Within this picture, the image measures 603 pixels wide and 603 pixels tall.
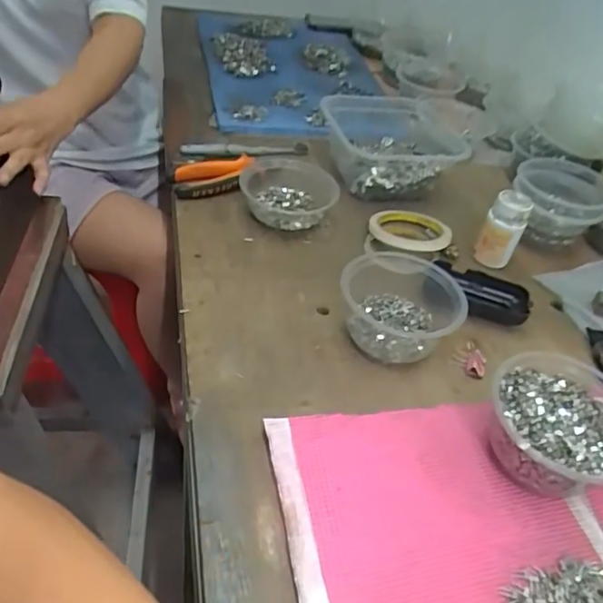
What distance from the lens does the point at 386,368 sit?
1.729 feet

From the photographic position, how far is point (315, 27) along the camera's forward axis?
122.5 cm

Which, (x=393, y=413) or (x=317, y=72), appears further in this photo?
(x=317, y=72)

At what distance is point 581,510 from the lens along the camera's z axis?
1.413ft

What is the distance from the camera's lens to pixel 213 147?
2.436 ft

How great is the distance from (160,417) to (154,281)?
0.464m

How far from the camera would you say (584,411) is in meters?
0.445

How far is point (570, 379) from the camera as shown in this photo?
0.459 m

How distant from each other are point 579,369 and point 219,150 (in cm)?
50.8

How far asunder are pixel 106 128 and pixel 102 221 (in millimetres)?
159

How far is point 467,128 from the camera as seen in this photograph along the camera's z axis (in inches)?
36.27

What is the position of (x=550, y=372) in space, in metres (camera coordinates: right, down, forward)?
(0.205, 0.059, 0.462)

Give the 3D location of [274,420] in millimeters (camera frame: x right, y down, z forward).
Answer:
(-21, 94, 447)

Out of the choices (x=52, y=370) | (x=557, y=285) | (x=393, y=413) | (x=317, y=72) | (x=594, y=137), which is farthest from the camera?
(x=52, y=370)

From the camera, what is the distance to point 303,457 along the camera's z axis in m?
0.428

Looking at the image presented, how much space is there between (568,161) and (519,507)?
1.696ft

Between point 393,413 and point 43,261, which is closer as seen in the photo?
point 393,413

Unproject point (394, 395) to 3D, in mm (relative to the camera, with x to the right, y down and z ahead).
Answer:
(82, 83, 494)

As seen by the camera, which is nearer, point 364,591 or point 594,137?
point 364,591

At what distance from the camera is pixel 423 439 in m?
0.460

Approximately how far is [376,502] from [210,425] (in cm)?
14.3

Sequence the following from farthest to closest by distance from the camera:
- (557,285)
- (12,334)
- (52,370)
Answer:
(52,370) > (557,285) > (12,334)

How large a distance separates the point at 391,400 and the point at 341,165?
42.2 cm
